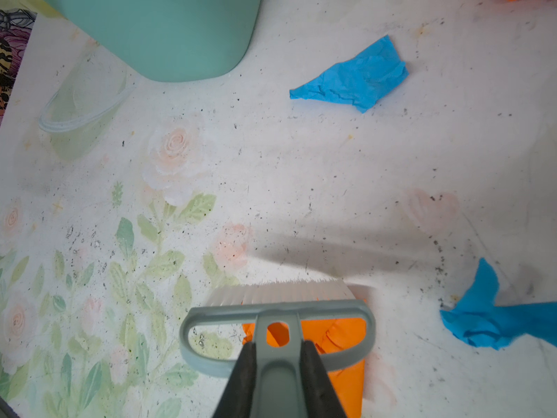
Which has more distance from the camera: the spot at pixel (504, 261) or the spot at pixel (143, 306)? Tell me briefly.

Farther: the spot at pixel (143, 306)

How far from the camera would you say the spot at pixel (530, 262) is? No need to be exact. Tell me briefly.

About 15 cm.

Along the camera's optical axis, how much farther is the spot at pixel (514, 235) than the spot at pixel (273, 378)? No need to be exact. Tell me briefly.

Just about 9 cm.

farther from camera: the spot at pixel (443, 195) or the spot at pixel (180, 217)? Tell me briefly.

The spot at pixel (180, 217) lies farther out.

